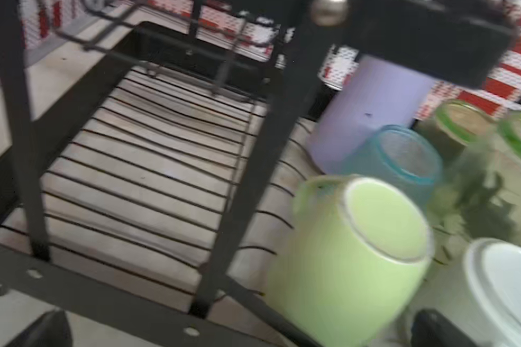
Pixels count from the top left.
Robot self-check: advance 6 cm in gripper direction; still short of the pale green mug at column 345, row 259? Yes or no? yes
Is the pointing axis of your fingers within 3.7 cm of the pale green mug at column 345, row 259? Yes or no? no
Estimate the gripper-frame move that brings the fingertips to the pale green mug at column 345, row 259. right 6.2 cm, then down 6.7 cm, then forward 8.8 cm
